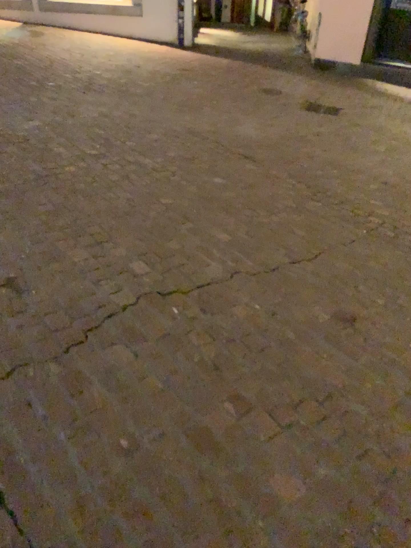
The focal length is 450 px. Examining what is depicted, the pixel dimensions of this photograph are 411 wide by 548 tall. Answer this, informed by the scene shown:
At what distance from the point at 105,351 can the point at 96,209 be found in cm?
125

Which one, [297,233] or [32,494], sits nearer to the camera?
[32,494]

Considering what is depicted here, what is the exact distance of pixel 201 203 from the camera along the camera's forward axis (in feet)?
10.2

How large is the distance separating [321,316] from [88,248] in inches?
49.1

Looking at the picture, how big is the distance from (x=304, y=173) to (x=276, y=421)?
2831 millimetres

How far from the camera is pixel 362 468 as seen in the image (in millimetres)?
1498

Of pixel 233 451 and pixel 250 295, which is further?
pixel 250 295

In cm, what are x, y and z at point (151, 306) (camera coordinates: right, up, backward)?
(-24, -17, -204)

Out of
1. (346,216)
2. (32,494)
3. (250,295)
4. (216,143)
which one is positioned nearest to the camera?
(32,494)

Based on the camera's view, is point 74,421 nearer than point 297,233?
Yes

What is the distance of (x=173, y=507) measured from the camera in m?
1.27

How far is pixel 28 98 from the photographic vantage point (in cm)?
460

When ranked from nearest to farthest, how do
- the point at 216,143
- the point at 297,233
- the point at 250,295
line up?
the point at 250,295 → the point at 297,233 → the point at 216,143

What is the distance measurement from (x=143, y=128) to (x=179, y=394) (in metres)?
3.33

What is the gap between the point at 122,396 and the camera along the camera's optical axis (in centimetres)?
158

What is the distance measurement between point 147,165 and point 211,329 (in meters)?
1.99

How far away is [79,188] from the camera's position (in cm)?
299

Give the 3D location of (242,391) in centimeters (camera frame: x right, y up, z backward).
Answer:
(14, -47, -169)

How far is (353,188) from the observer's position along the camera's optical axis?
12.6 ft

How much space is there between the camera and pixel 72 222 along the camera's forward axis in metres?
2.58

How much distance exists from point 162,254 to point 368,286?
45.3 inches

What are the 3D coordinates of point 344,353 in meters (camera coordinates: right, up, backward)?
(0.62, -0.38, -1.99)

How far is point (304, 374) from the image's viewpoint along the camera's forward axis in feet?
5.99
